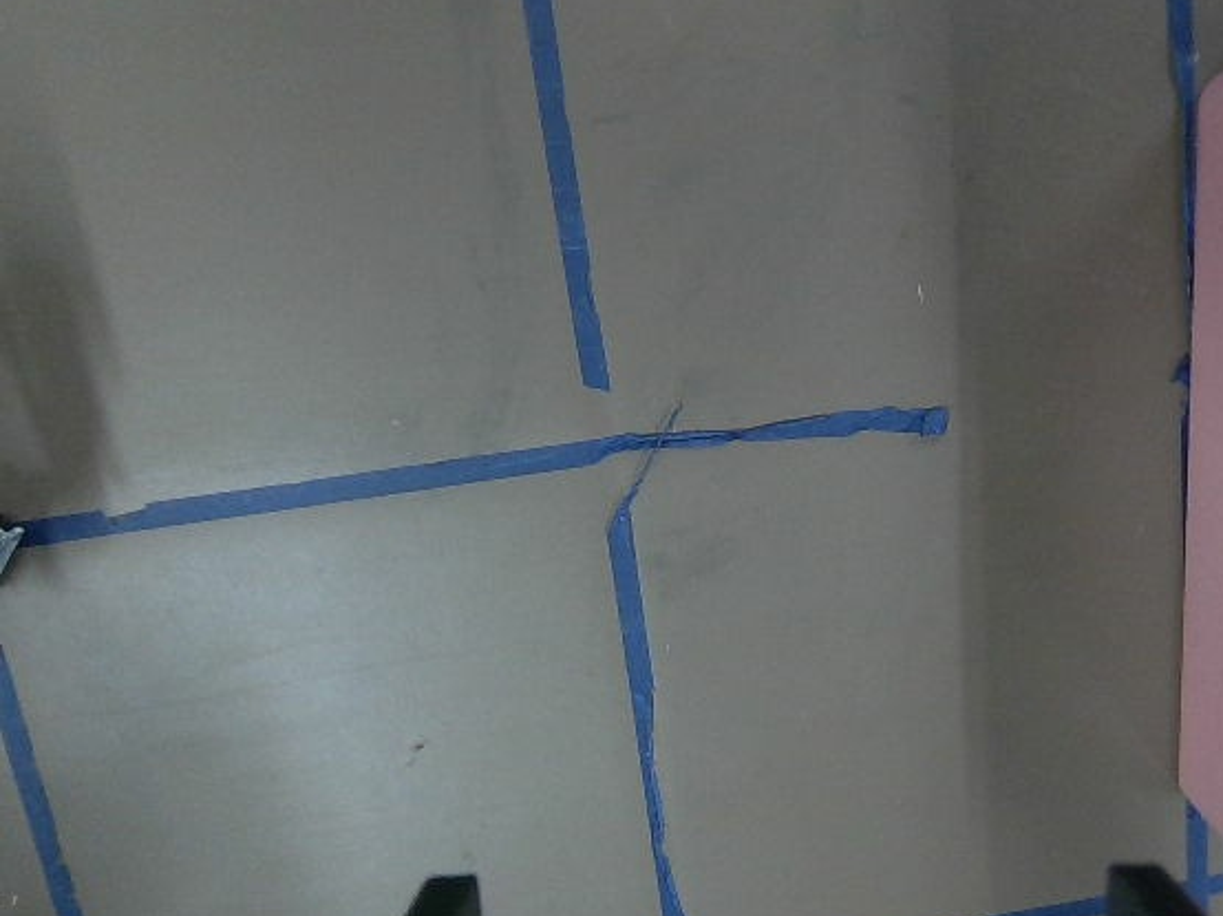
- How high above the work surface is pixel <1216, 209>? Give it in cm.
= 1.8
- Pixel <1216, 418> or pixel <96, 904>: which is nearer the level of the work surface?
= pixel <96, 904>
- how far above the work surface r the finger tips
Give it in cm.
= 25.0
